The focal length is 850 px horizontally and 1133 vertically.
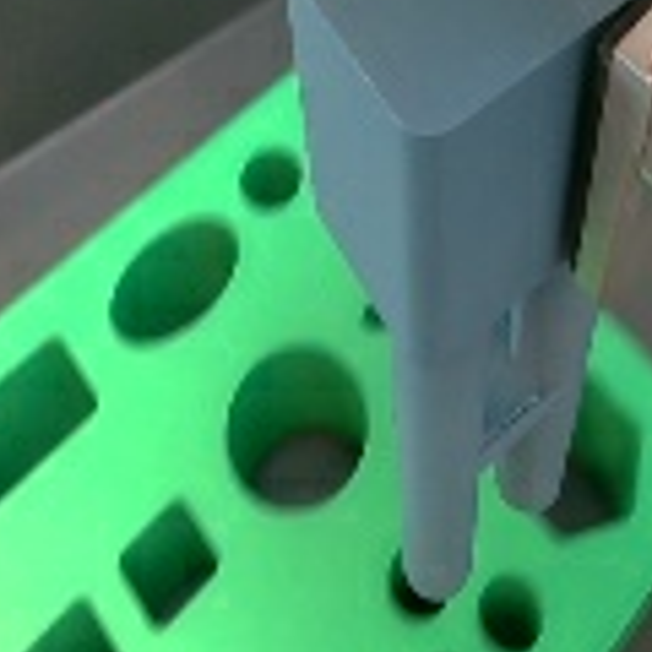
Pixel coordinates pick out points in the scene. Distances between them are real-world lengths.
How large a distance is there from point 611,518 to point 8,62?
1.077 feet

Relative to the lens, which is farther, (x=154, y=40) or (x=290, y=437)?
(x=154, y=40)

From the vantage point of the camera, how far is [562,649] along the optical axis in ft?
0.90

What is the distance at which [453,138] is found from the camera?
0.329ft

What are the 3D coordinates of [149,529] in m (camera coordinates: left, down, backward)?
(0.061, 0.053, -0.312)

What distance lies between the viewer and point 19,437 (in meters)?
0.36

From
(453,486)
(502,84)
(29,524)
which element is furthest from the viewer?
(29,524)

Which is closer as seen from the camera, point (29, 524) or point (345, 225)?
point (345, 225)

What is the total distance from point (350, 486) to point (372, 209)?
194mm

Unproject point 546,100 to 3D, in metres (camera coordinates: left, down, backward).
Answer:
(-0.028, -0.022, -0.105)

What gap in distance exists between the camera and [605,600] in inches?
11.03

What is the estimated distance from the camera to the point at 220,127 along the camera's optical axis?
45.1 centimetres

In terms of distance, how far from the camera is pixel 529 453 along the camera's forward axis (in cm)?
20.7

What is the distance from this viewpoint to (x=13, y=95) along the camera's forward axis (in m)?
0.44

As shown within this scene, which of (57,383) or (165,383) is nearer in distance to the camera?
(165,383)

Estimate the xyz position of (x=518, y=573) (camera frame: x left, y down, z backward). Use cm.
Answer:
(-6.6, 6.3, -28.8)

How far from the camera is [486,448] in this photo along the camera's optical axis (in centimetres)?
18.2

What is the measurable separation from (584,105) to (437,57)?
23 millimetres

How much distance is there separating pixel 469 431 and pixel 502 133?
0.07 meters

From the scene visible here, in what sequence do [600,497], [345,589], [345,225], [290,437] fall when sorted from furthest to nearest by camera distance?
[290,437] → [600,497] → [345,589] → [345,225]

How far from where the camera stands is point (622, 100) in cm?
10.3

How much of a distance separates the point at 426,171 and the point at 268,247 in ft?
0.83

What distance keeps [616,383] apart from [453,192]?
227 mm
